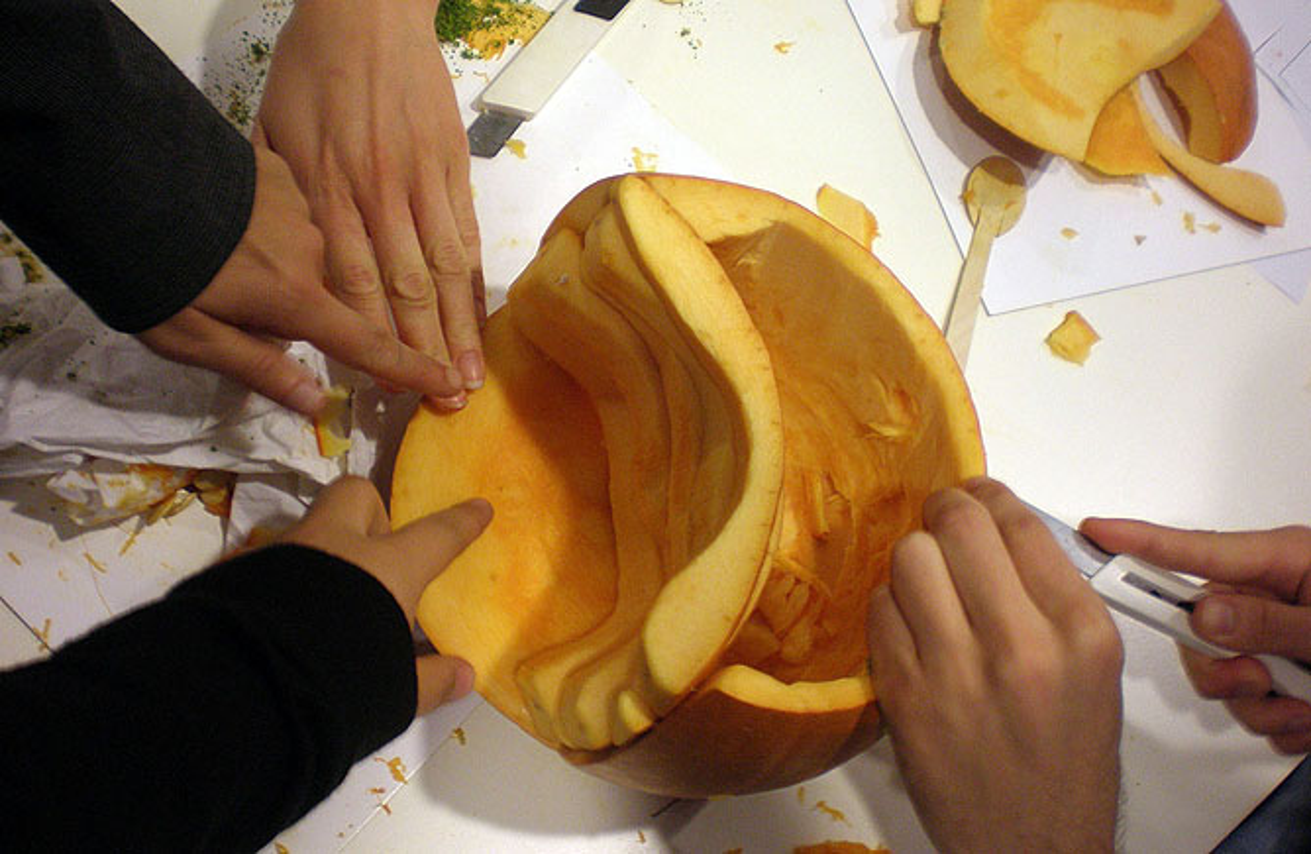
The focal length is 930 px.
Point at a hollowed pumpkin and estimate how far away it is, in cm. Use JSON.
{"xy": [687, 487], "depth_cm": 38.9}
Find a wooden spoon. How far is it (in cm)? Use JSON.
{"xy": [988, 224], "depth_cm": 57.6}
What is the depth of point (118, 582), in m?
0.443
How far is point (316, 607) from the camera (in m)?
0.306
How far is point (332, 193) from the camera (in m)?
0.424
